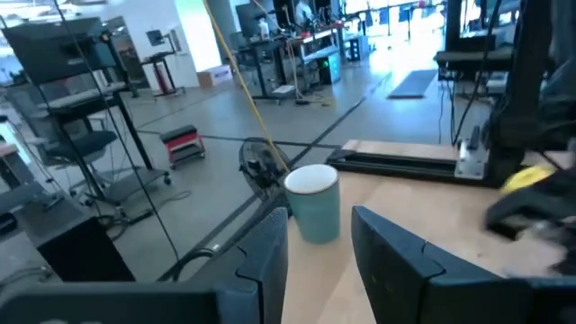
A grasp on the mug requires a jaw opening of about 8.2 cm.
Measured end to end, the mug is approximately 13.7 cm.
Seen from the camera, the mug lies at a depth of 46.3 cm.
